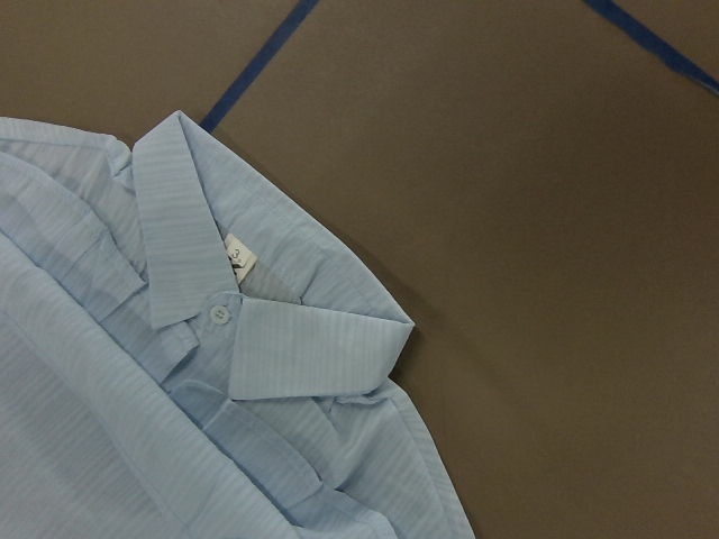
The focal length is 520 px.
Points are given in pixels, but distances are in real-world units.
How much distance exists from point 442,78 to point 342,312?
0.15m

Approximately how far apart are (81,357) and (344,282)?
0.583 feet

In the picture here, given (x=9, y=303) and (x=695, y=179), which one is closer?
(x=695, y=179)

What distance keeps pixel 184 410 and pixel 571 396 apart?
0.23 m

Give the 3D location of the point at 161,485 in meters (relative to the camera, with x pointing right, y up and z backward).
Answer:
(-0.121, -0.132, -0.313)

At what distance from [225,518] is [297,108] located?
24.5 centimetres

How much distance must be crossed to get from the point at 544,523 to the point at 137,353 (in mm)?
263

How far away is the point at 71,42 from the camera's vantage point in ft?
1.14

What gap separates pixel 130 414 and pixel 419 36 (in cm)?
28.9

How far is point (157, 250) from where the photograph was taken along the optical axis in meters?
0.33

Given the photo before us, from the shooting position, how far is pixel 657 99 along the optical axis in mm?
284

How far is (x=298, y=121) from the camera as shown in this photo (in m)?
0.32

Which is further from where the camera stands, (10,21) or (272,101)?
(10,21)

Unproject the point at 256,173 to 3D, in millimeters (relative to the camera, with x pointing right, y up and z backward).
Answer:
(-64, 58, -319)

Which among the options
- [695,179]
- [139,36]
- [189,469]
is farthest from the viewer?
[139,36]

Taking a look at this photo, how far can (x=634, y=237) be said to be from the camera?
0.28 meters

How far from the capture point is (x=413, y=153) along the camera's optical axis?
0.31 metres

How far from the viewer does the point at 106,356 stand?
0.33 meters

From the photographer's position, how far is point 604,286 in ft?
0.94

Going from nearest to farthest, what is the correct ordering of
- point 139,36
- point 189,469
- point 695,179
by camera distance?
1. point 695,179
2. point 189,469
3. point 139,36

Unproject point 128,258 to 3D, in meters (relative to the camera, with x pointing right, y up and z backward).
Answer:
(-0.149, 0.006, -0.333)

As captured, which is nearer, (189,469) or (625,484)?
(625,484)

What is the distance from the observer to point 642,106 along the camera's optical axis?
28.5 centimetres
